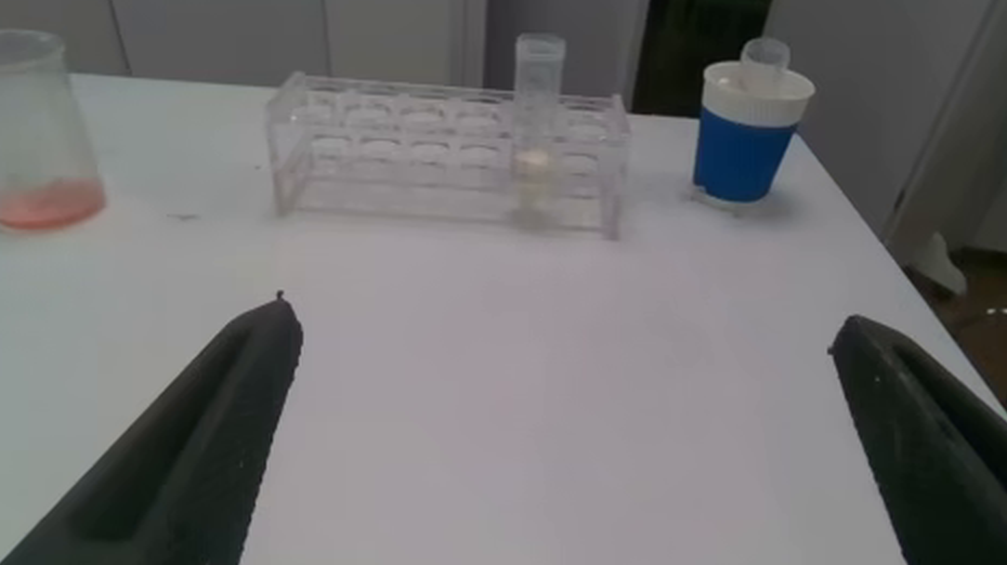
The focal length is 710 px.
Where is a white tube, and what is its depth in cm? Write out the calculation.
Location: (540, 113)
Endpoints: (533, 228), (540, 36)
Size in pixels = √((540 − 533)² + (228 − 36)²) = 192 px
Actual size ≈ 12.4 cm
Distance = focal length × actual size / size in pixels = 710 × 12.4 / 192 = 45.9 cm
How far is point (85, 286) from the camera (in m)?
0.410
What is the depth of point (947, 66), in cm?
138.6
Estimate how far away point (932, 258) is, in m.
1.723
